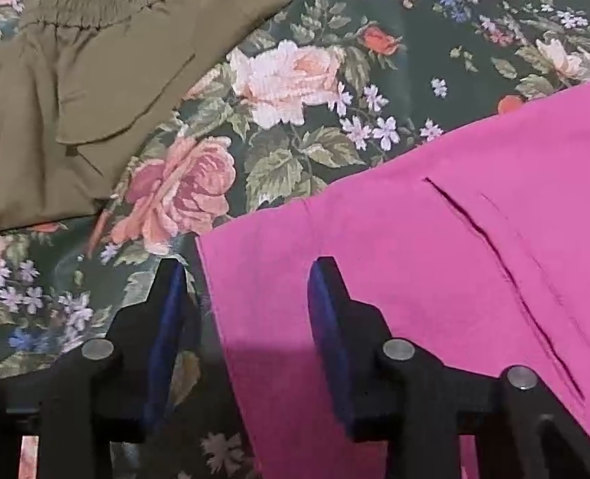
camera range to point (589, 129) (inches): 7.2
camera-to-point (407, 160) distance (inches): 6.8
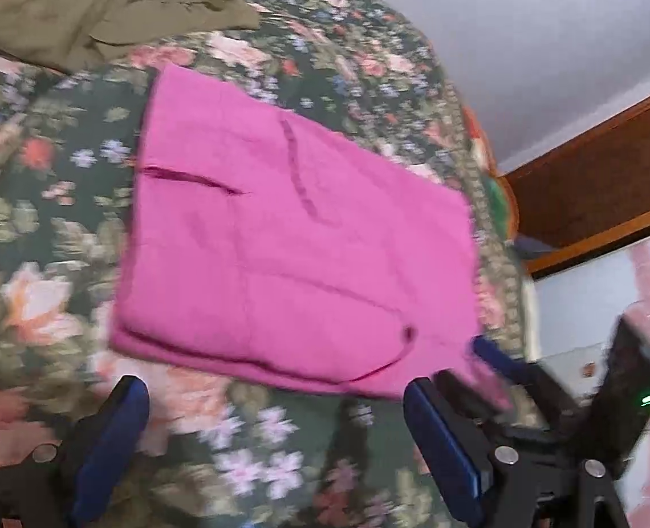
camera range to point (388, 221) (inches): 10.8
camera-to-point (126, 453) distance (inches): 2.9
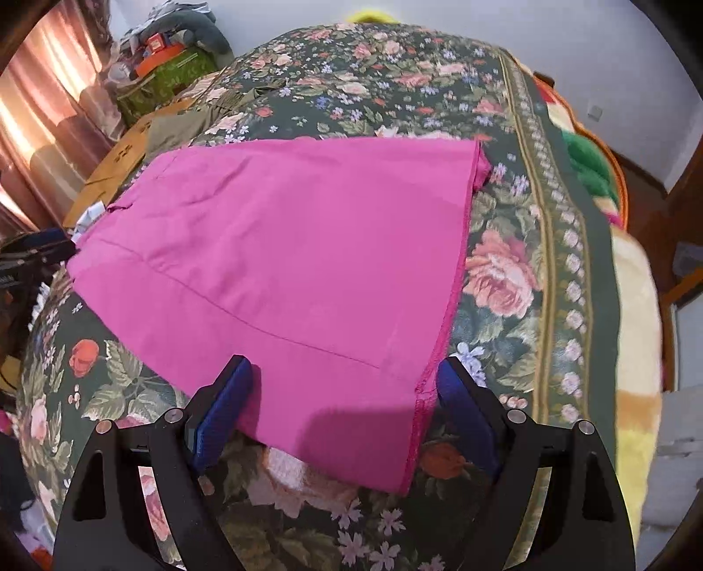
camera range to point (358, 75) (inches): 13.6
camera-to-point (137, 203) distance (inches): 7.5
